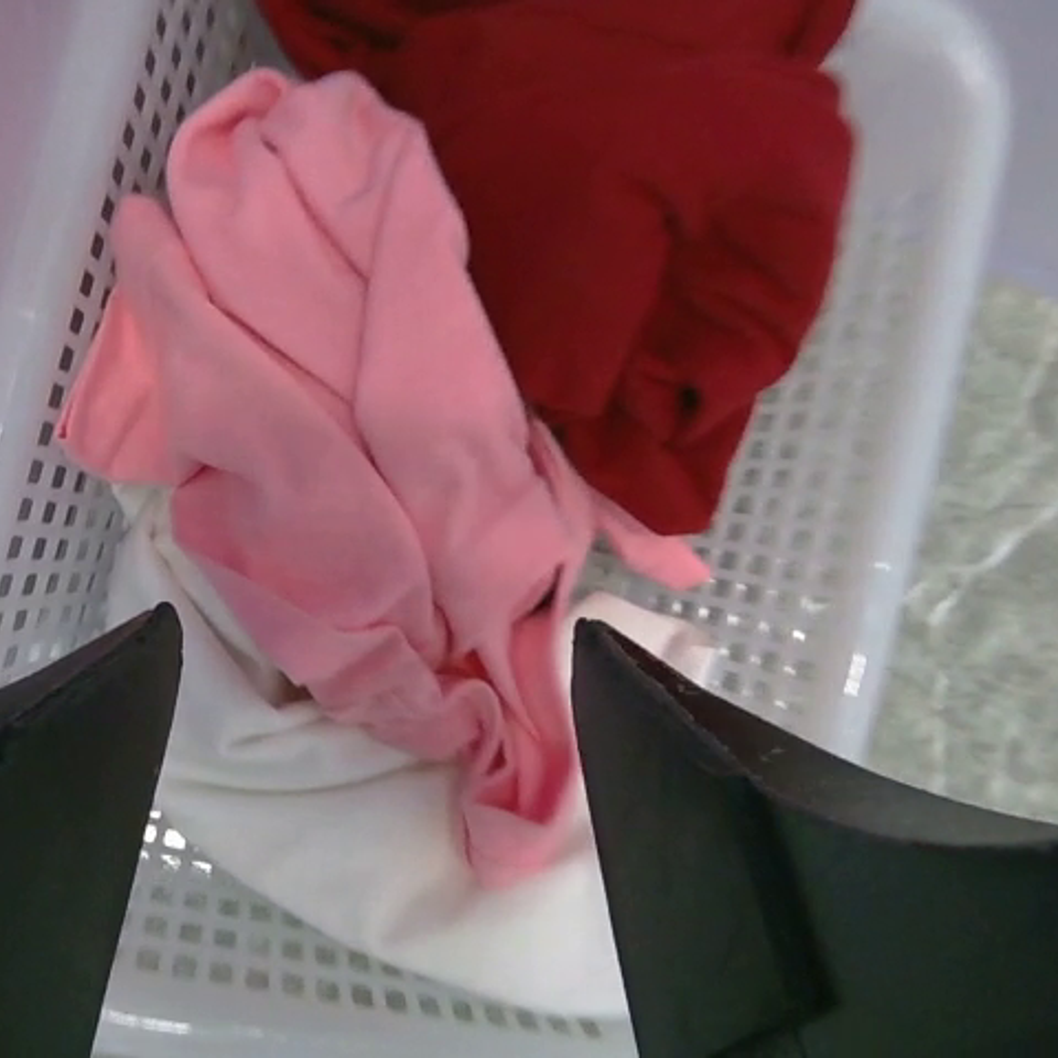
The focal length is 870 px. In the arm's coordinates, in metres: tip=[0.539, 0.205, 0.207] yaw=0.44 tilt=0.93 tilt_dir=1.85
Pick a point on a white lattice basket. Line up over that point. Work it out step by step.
White lattice basket: at (221, 975)
Where the gripper would land: (326, 611)
Error right in the picture ≈ -0.026 m
Error up in the picture ≈ -0.104 m
Picture right, in the arm's axes = (cos(yaw), sin(yaw)) = (cos(0.44), sin(0.44)) = (0.905, 0.426)
Picture up, in the arm's axes = (-sin(yaw), cos(yaw)) = (-0.426, 0.905)
Move = error right × picture right + error up × picture up = -0.026 × (0.905, 0.426) + (-0.104) × (-0.426, 0.905) = (0.021, -0.105) m
Target = tip + move = (0.539, 0.205) + (0.021, -0.105) = (0.560, 0.100) m
Distance to move = √(0.021² + (-0.105)²) = 0.107 m
Lined up already (within 0.02 m)? 0.107 ≥ 0.02, so no
